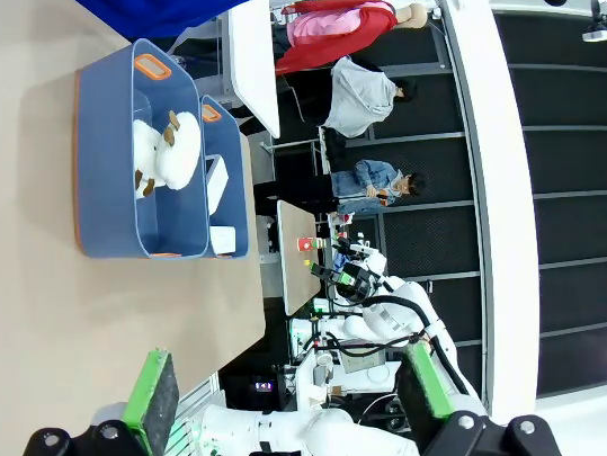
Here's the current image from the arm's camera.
Depth estimate for the point at <193, 160>, please. Report lengths in feet. Round it. Just the number.
2
Depth check: which is nearer the camera, the point at <440, 42> or the point at <359, 12>?
point at <359, 12>
Tell me if the point at <248, 177> is farther away than the point at <260, 12>.
No.
distance from camera to the point at <426, 232> (feet)? Round it. Just the number.
15
